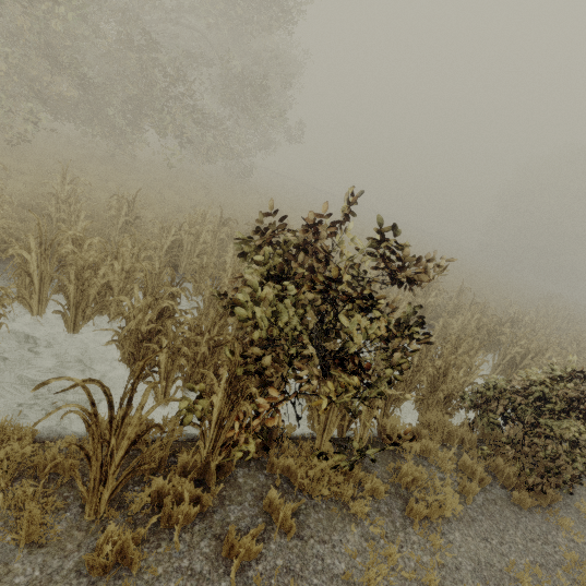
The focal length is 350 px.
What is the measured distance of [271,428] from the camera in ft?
17.3

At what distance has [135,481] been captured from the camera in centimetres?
408

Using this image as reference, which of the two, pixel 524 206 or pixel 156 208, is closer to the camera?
pixel 156 208

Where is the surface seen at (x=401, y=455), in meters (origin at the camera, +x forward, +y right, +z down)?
(6.02, 1.95, 2.92)

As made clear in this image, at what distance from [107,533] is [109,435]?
929 millimetres

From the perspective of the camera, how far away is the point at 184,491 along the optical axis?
3.73m

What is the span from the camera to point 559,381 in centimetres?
611

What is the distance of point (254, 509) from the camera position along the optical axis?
420cm

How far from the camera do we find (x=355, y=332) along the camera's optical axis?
4.53m

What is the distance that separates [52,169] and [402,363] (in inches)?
629

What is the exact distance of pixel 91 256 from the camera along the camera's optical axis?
673 centimetres

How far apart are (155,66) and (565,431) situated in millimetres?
18412

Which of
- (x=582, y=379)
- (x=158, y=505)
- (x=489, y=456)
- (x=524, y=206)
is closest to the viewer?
(x=158, y=505)

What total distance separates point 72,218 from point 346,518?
27.1ft

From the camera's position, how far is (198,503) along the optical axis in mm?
3973

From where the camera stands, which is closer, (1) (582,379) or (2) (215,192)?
(1) (582,379)

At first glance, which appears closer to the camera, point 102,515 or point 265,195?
point 102,515

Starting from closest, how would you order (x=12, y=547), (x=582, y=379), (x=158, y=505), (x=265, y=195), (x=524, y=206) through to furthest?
(x=12, y=547) → (x=158, y=505) → (x=582, y=379) → (x=265, y=195) → (x=524, y=206)

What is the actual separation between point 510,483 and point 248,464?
4952mm
